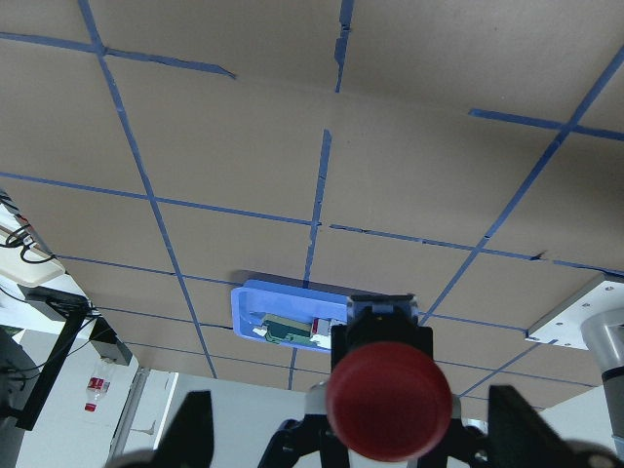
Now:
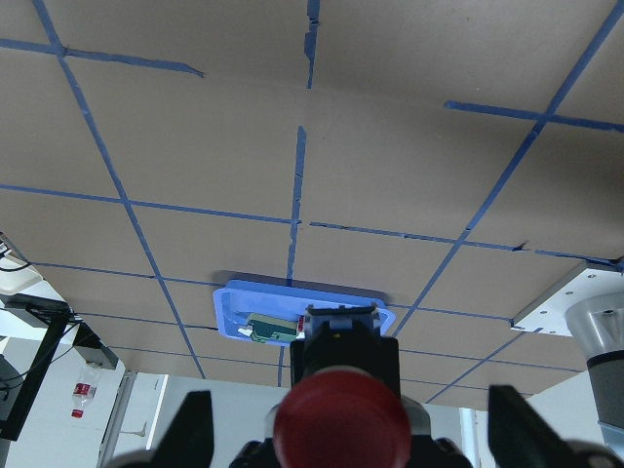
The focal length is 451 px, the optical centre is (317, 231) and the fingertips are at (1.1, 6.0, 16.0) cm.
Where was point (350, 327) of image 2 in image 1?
[391, 311]
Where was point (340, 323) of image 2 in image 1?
[382, 308]
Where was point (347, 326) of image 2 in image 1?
[388, 310]
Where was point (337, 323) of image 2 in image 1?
[379, 308]
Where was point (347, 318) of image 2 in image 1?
[388, 304]
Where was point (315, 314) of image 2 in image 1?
[356, 300]
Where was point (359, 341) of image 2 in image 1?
[399, 325]
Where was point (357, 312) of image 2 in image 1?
[397, 299]
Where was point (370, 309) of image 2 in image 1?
[408, 297]
